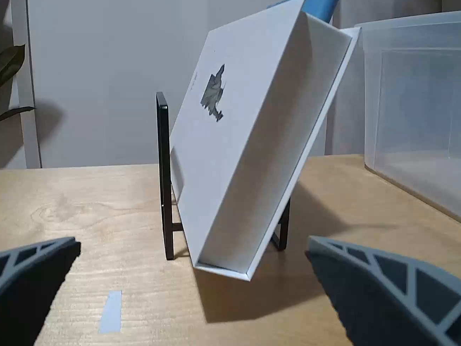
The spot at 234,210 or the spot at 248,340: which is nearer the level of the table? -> the spot at 248,340
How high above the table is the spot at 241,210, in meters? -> 0.082 m
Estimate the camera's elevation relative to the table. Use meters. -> 0.169 m
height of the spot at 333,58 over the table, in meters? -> 0.170 m
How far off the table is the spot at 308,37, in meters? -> 0.181 m
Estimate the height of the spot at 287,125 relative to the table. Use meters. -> 0.132 m
